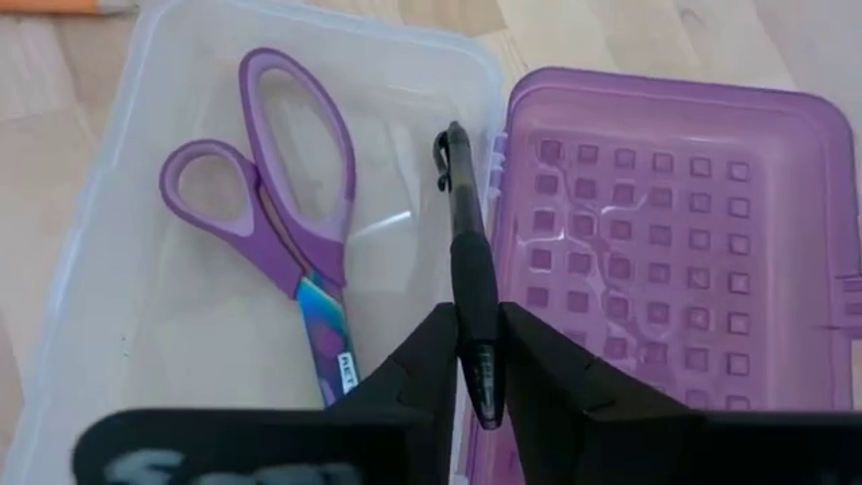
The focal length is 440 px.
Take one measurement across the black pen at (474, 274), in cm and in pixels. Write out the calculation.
Real size ~ 1.1 cm
Endpoints: (452, 278), (495, 272)
Apparent size = sqrt((495 - 452)**2 + (278 - 272)**2) = 43 px
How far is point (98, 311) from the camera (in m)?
0.17
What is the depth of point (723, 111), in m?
0.18
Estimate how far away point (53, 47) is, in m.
0.18
